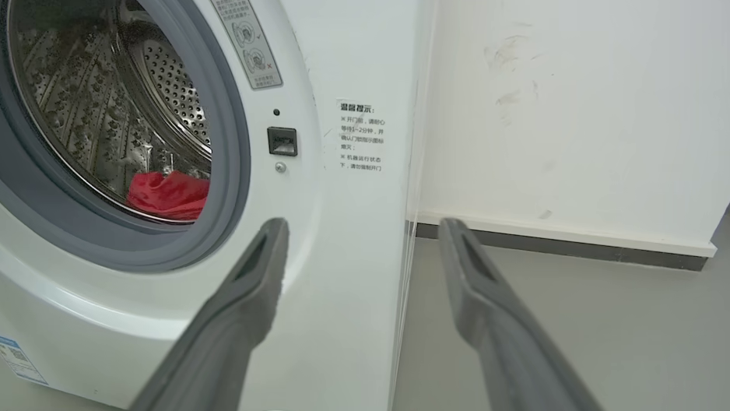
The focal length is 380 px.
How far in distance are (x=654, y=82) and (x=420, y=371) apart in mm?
688

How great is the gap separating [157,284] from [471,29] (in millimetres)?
685

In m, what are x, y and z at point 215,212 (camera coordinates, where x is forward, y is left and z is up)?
(0.339, 0.134, -0.006)

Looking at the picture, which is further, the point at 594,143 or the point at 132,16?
the point at 594,143

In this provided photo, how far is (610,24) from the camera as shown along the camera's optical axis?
2.251 ft

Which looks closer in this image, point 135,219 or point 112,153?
point 135,219

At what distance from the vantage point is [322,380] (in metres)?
0.409

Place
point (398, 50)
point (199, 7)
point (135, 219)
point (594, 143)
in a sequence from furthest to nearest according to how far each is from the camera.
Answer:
point (594, 143) → point (135, 219) → point (199, 7) → point (398, 50)

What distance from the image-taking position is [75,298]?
44.8 centimetres

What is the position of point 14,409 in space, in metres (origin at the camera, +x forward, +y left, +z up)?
(0.572, 0.561, -0.327)

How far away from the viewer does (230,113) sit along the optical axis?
28.8 centimetres

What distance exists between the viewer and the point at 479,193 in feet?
2.972

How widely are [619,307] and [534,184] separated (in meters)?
0.308

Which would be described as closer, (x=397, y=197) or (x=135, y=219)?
(x=397, y=197)

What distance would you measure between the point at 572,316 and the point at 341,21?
77.4cm

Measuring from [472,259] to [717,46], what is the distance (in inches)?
34.53

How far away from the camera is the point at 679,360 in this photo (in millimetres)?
680

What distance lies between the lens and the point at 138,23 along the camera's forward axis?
0.656m

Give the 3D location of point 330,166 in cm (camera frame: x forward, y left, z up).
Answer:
(27.3, 2.5, 2.8)

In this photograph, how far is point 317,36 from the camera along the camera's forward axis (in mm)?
231

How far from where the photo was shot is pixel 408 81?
234 mm

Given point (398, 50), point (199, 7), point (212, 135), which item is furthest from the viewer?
point (212, 135)

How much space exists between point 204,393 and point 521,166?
2.890 ft
